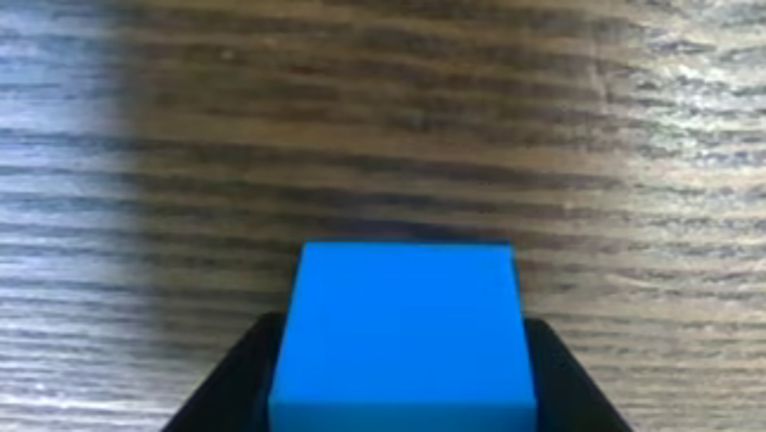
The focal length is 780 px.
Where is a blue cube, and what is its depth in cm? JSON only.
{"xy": [404, 407], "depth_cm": 7.3}
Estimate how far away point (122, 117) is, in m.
0.09
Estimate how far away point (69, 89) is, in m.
0.09
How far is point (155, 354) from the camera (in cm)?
10.5
